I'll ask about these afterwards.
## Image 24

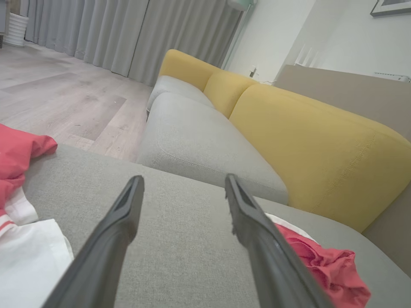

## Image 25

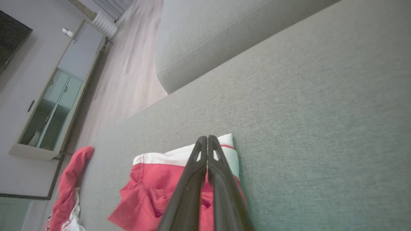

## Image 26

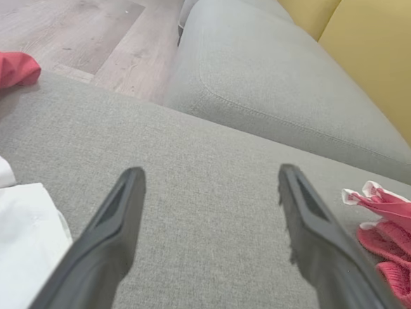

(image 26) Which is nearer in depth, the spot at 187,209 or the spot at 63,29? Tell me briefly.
the spot at 187,209

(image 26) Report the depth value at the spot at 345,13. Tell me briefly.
The depth is 58.0 in.

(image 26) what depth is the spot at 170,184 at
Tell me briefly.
I'd estimate 12.3 in.

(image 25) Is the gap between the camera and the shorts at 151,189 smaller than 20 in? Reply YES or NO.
YES

